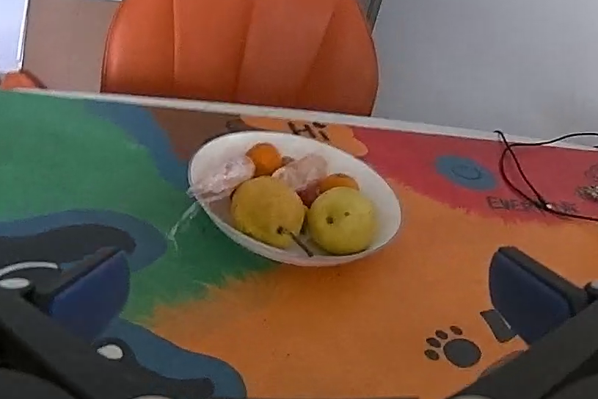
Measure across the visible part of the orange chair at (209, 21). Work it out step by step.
Real size ~ 44.3 cm
Edge pixels: (114, 13), (371, 36)
Size in the image = sqrt((371 - 114)**2 + (36 - 13)**2) = 258 px
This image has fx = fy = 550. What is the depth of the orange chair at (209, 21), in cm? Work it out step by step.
Distance from the camera = focal length * real size / size in the image = 550 * 44.3 / 258 = 94.4 cm
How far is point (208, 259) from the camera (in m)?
0.44
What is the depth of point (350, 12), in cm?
96.5
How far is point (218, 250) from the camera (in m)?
0.46
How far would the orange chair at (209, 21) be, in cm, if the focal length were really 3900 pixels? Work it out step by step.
Distance from the camera = focal length * real size / size in the image = 3900 * 44.3 / 258 = 669.7 cm
